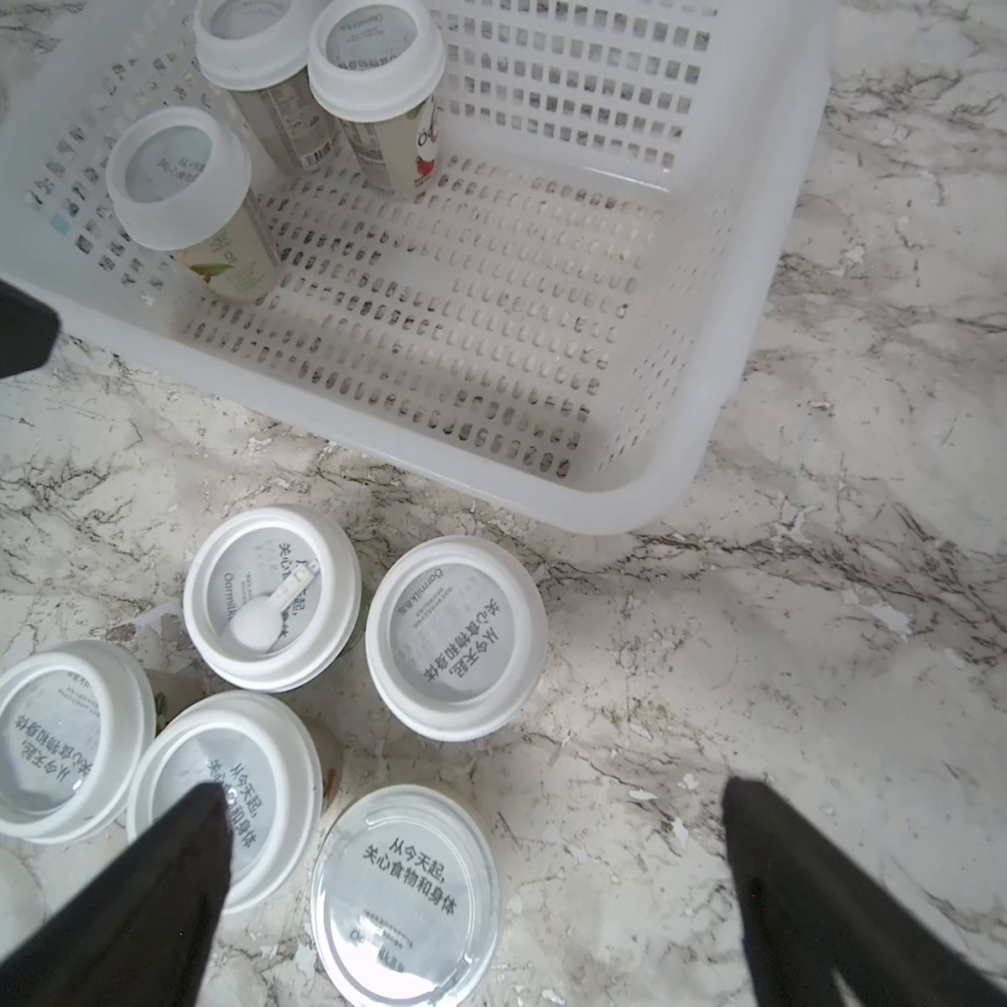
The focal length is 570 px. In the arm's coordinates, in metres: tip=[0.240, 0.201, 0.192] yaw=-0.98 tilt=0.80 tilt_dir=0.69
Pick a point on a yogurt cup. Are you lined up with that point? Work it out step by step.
Yogurt cup: at (378, 54)
Where the gripper would land if lowered vertically: (505, 747)
Error right in the picture ≈ -0.058 m
Error up in the picture ≈ 0.314 m
Picture right, in the arm's axes = (cos(yaw), sin(yaw)) = (cos(-0.98), sin(-0.98)) = (0.557, -0.830)
Picture up, in the arm's axes = (-sin(yaw), cos(yaw)) = (0.830, 0.557)
Move = error right × picture right + error up × picture up = -0.058 × (0.557, -0.830) + 0.314 × (0.830, 0.557) = (0.228, 0.223) m
New position = tip + move = (0.240, 0.201) + (0.228, 0.223) = (0.468, 0.424) m
Length of the move = √(0.228² + 0.223²) = 0.319 m
Lined up (within 0.02 m)? 0.319 ≥ 0.02, so no
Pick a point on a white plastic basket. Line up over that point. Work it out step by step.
White plastic basket: at (506, 330)
Where the gripper would land if lowered vertically: (505, 747)
Error right in the picture ≈ 0.004 m
Error up in the picture ≈ 0.211 m
Picture right, in the arm's axes = (cos(yaw), sin(yaw)) = (cos(-0.98), sin(-0.98)) = (0.557, -0.830)
Picture up, in the arm's axes = (-sin(yaw), cos(yaw)) = (0.830, 0.557)
Move = error right × picture right + error up × picture up = 0.004 × (0.557, -0.830) + 0.211 × (0.830, 0.557) = (0.177, 0.114) m
New position = tip + move = (0.240, 0.201) + (0.177, 0.114) = (0.417, 0.315) m
Length of the move = √(0.177² + 0.114²) = 0.211 m
Lined up to begin with (within 0.02 m)? 0.211 ≥ 0.02, so no
